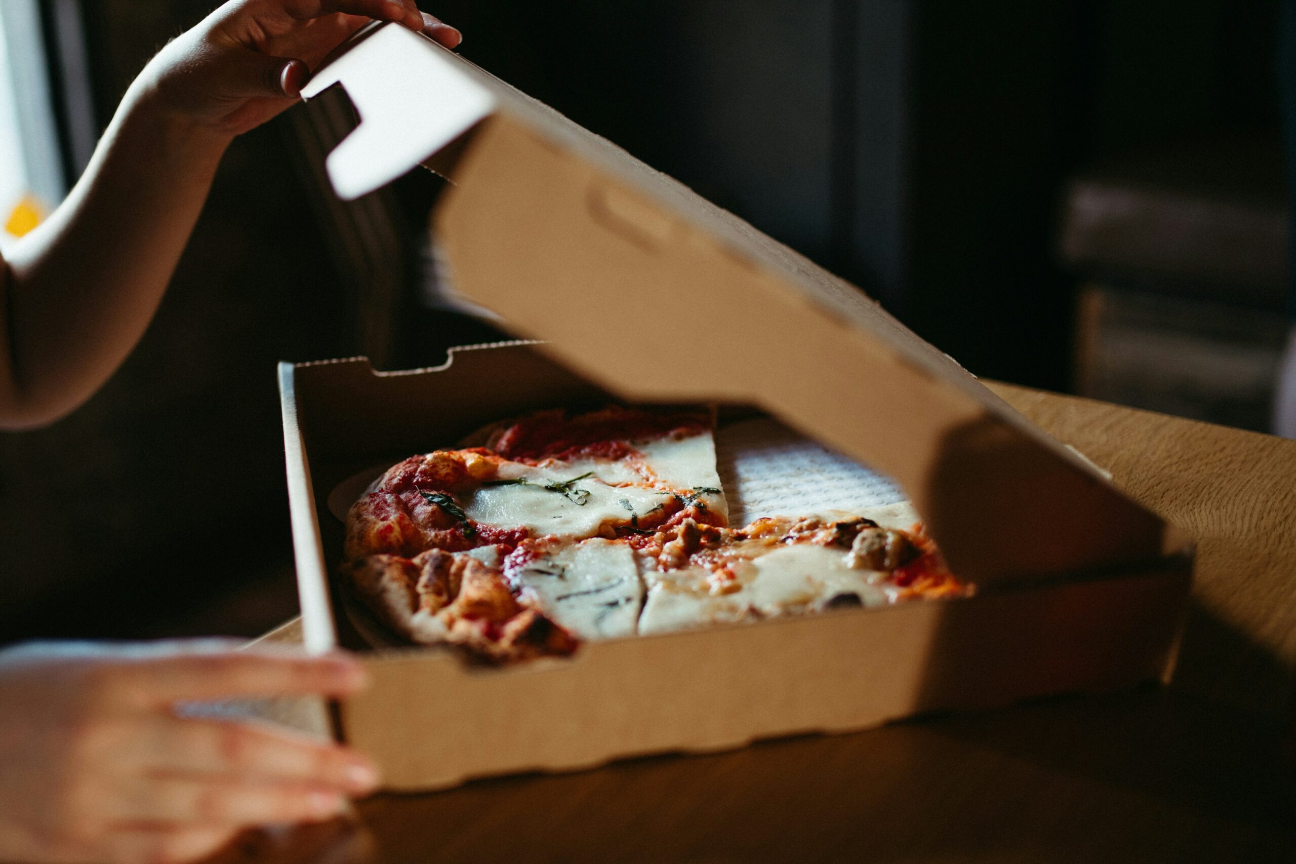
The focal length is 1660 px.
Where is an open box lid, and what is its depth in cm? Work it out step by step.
Pixel: (712, 310)
Endpoints: (316, 77), (1146, 557)
Size in the image = √((1146 - 316)² + (557 - 77)²) = 959 px
True size ≈ 33.5 cm
Distance from the camera = focal length · true size / size in the image = 1660 · 33.5 / 959 = 58.0 cm
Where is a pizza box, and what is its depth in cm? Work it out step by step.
Pixel: (695, 343)
Endpoints: (306, 96), (1155, 680)
Size in the image = √((1155 - 306)² + (680 - 96)²) = 1030 px
True size ≈ 37.1 cm
Distance from the camera = focal length · true size / size in the image = 1660 · 37.1 / 1030 = 59.8 cm
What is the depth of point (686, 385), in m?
0.581
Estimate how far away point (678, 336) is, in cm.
57.6
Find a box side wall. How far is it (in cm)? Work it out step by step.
Pixel: (764, 680)
Endpoints: (349, 738), (1172, 622)
Size in the image = √((1172 - 349)² + (738 - 622)²) = 831 px
True size ≈ 30.4 cm
Distance from the camera = focal length · true size / size in the image = 1660 · 30.4 / 831 = 60.7 cm
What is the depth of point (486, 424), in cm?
90.3
